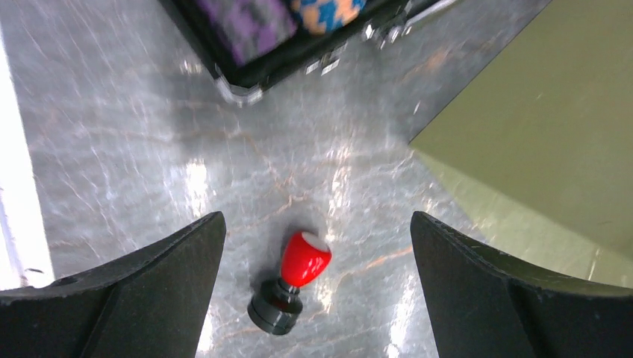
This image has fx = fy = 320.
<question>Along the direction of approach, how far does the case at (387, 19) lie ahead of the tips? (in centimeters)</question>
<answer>10.4</answer>
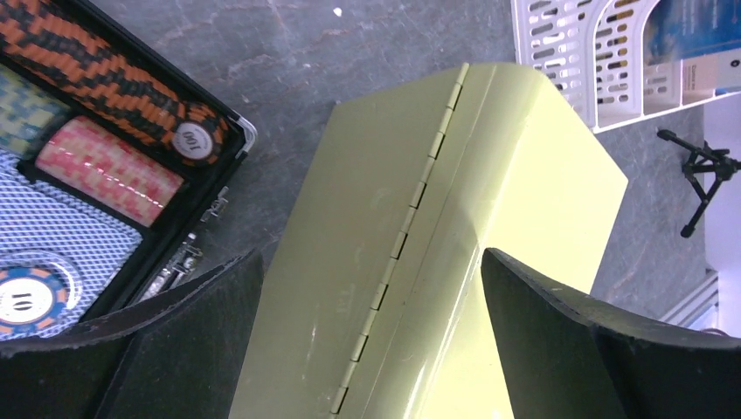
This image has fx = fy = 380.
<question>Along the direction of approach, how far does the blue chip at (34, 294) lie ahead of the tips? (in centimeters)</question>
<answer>2.3</answer>
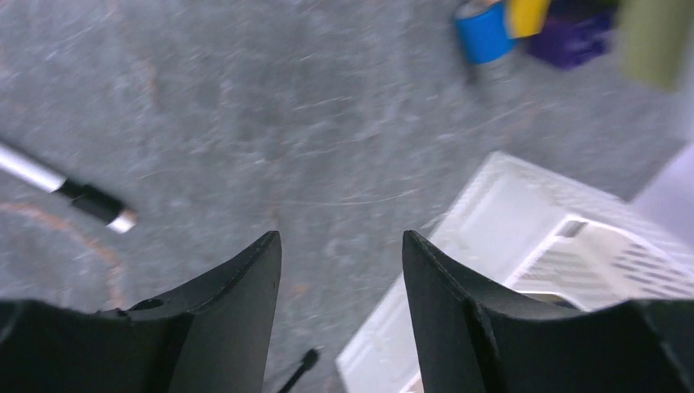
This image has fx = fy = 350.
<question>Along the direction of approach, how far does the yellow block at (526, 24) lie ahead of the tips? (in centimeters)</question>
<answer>14.9</answer>
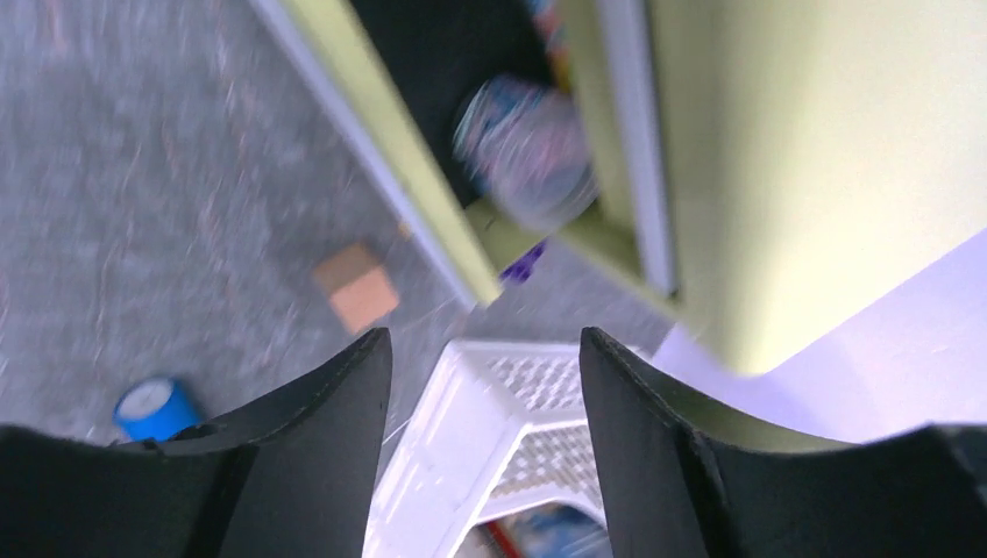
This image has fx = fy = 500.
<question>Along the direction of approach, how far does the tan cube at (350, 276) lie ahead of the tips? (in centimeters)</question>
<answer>7.9</answer>
